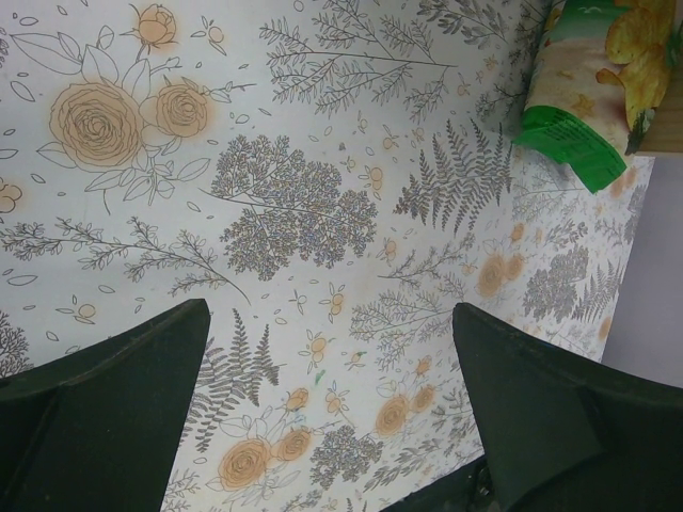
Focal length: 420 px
Please tell me the depth of the surface at [312, 477] as seen from the camera. (Unit: centimetres) Roughly is fine.

34 cm.

Range to the surface at [266, 101]? (Unit: centimetres) Roughly is fine.

24 cm.

Report the depth value at the surface at [390, 356]. (Unit: centimetres) Roughly is fine.

36 cm.

What's the distance from my viewpoint to the surface at [178, 289]? (Unit: centimetres) Roughly is fine.

24 cm.

Is the gap between the camera and the surface at [539, 79] smaller than 70 cm?

Yes.

Which is closer to where the photo was taken from, the surface at [542, 309] or the surface at [366, 387]?

The surface at [366, 387].

How long would a straight line from the surface at [366, 387] to the surface at [178, 289] be? (Unit: centimetres) Roughly is fine.

19 cm.

How far do you reckon the surface at [266, 101] is from the surface at [539, 79]? (Unit: centimetres) Roughly is fine.

24 cm.

